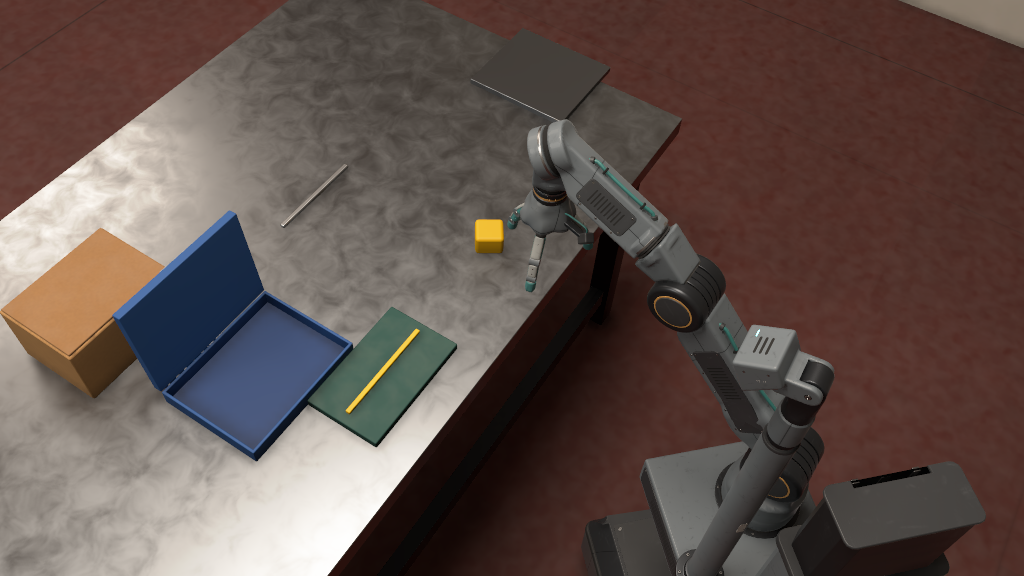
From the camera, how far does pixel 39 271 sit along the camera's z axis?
1.896m

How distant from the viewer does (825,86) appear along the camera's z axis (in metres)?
3.556

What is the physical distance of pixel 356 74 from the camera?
2.289 m

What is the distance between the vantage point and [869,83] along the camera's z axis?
357.9 cm

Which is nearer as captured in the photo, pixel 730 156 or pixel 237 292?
pixel 237 292

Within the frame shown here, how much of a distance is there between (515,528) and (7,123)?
2261mm

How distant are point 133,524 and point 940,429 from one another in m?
2.178

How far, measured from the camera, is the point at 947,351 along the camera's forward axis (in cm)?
286.0

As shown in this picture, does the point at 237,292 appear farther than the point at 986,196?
No

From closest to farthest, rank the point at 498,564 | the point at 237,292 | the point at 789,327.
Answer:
the point at 237,292
the point at 498,564
the point at 789,327

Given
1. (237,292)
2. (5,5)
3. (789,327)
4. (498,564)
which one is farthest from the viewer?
(5,5)

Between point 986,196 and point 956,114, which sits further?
point 956,114

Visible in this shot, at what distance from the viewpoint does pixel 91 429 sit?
1695mm

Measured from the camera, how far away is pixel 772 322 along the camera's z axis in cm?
289.3

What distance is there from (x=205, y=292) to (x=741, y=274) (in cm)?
183.3

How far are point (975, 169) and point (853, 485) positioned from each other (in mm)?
2415

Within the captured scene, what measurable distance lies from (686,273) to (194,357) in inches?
36.37

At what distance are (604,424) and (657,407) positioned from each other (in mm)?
167

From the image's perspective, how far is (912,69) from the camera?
3.640 metres

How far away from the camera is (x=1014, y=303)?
117.41 inches

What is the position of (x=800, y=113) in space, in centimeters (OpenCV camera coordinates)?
(106.6, -64.5, 346.0)

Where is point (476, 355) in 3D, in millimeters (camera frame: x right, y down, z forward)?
(-69, 132, 1828)

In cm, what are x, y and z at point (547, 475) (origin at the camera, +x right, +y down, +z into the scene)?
(9.7, 51.1, 255.3)
